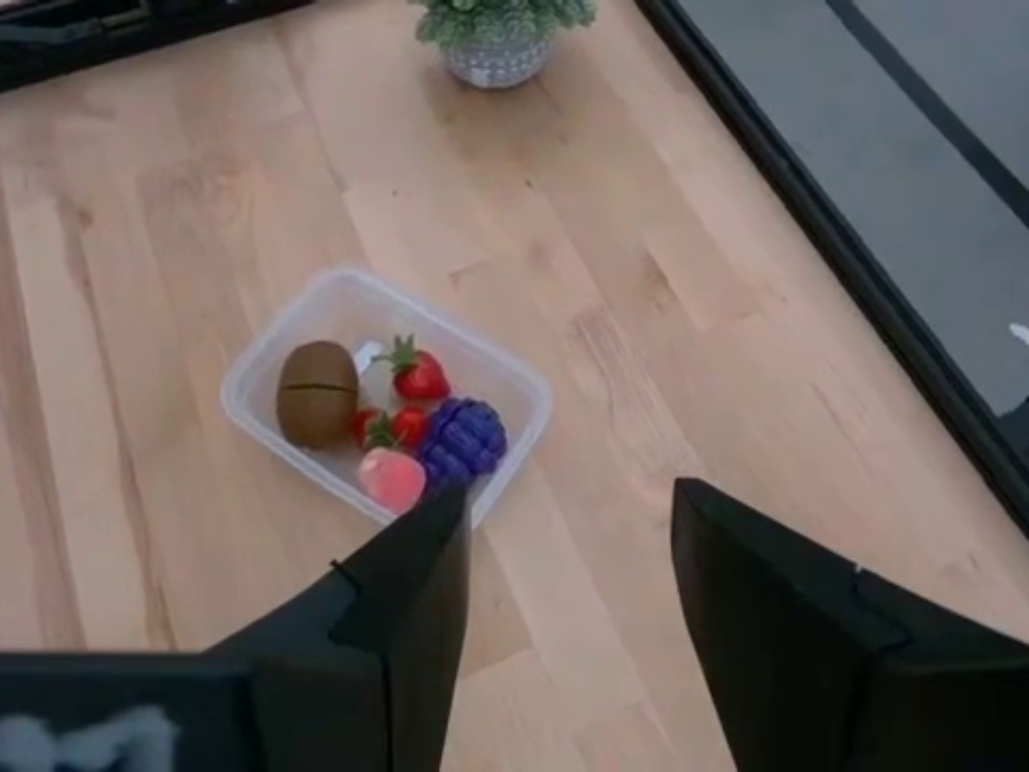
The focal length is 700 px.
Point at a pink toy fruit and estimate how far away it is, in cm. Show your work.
Location: (389, 477)
Edges: (376, 500), (407, 454)
Apparent size = √((407 - 376)² + (500 - 454)²) = 55 px
True size ≈ 3.0 cm
Distance = focal length · true size / apparent size = 700 · 3.0 / 55 = 38.2 cm
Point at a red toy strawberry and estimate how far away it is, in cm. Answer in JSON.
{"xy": [419, 374], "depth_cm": 43.0}
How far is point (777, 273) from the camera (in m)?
0.49
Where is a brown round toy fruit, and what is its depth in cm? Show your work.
Location: (318, 391)
Edges: (317, 342), (317, 449)
Apparent size = 449 - 342 = 107 px
True size ≈ 6.4 cm
Distance = focal length · true size / apparent size = 700 · 6.4 / 107 = 41.9 cm
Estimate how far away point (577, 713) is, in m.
0.38
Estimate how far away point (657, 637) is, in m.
0.40
